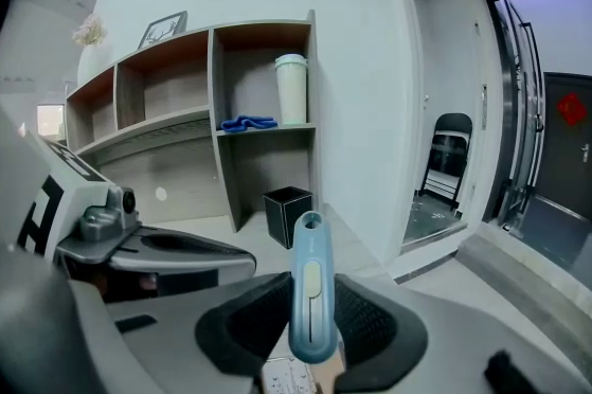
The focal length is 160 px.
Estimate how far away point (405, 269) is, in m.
0.935
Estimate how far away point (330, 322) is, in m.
0.087
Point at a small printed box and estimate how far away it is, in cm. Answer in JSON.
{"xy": [284, 206], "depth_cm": 31.9}
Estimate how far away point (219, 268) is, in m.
0.093
